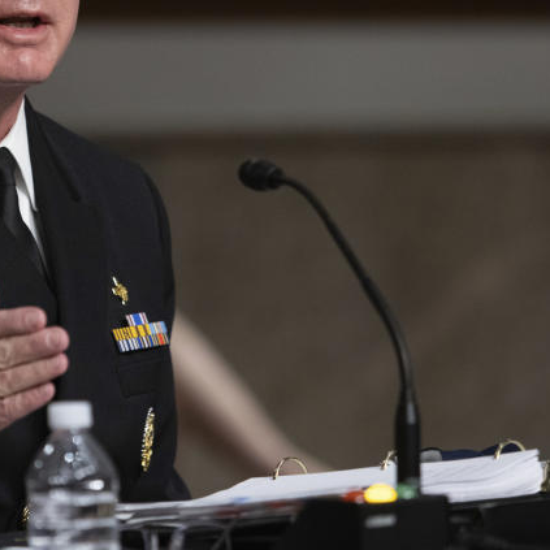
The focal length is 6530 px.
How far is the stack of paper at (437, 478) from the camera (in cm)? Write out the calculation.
Edges: (123, 513), (542, 473)
Real size ~ 29.2 cm
Size in the image = sqrt((542 - 123)**2 + (513 - 473)**2) = 421 px
Distance from the camera = focal length * real size / size in the image = 6530 * 29.2 / 421 = 452.9 cm
